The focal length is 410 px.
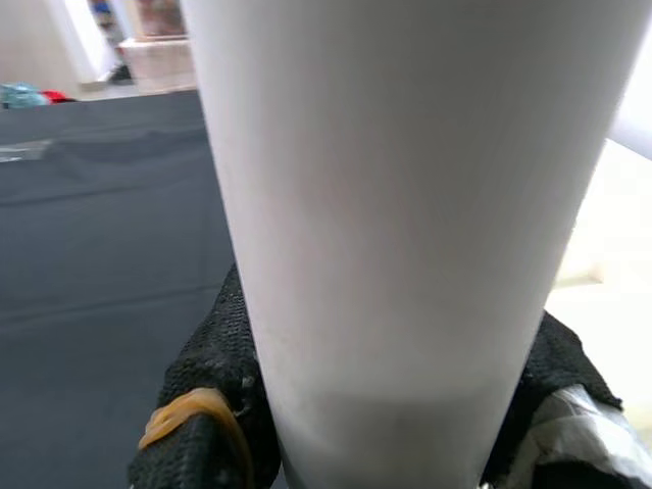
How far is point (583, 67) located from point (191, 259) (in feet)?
1.101

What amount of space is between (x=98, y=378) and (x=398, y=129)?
0.276m

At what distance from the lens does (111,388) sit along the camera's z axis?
248mm

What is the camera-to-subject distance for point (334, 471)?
0.058 m

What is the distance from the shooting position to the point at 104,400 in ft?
0.792

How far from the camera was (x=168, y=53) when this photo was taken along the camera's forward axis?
3.381 ft

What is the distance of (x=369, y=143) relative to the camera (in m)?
0.044

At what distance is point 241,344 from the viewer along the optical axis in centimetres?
6.0

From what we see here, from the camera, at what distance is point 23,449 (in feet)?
0.720

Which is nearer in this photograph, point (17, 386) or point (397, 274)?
point (397, 274)

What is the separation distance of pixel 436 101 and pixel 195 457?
0.182 feet

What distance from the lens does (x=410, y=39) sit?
36 mm

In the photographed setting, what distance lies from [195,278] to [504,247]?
0.999 ft

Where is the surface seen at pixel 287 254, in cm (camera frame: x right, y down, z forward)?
(-0.5, 0.1, 5.3)

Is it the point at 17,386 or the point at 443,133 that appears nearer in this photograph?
the point at 443,133

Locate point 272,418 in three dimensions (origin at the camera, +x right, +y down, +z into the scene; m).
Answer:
(-0.008, 0.026, 0.061)

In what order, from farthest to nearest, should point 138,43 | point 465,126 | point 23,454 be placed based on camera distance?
point 138,43 → point 23,454 → point 465,126

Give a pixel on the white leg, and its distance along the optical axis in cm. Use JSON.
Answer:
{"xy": [398, 203], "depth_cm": 4.7}
